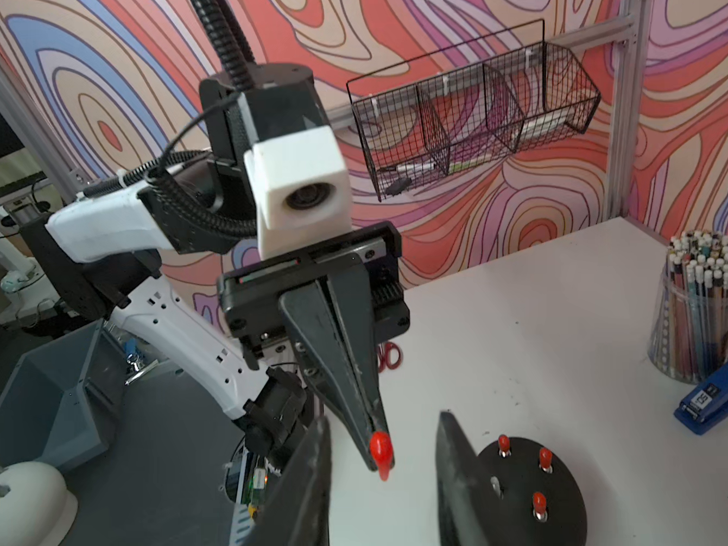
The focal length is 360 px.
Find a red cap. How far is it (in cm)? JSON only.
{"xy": [380, 446], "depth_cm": 14.3}
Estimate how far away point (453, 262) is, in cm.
85.9
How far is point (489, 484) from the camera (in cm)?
7.1
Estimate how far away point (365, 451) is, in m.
0.150
